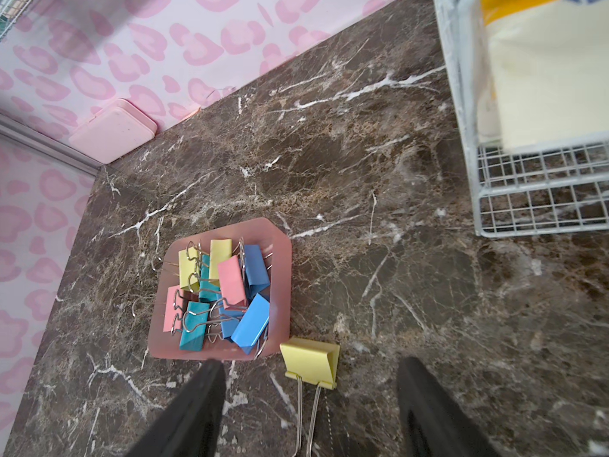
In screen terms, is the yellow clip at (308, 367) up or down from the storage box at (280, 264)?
Down.
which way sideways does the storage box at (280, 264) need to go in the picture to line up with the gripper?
Right.
